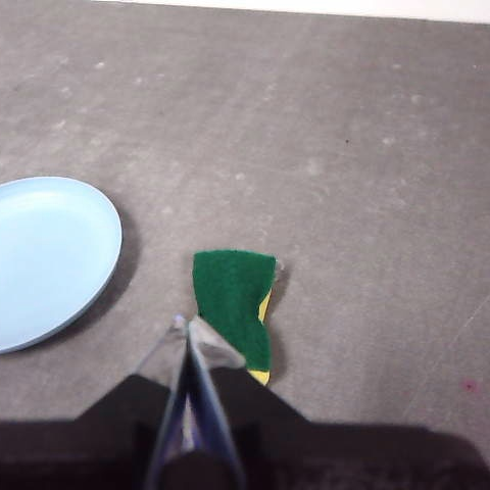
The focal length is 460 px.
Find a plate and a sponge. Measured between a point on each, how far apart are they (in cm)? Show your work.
Plate: pixel (9, 267), depth ≈ 43.1 cm
Sponge: pixel (234, 280), depth ≈ 35.3 cm
Gap in the image plane ≈ 20.2 cm
Depth gap = 43.1 − 35.3 = 7.8 cm
Straight-line distance = √(gap in the image plane² + depth gap²) = √(20.2² + 7.8²) = 21.7 cm
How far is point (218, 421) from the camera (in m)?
0.083
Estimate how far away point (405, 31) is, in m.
0.623
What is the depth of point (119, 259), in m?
0.430
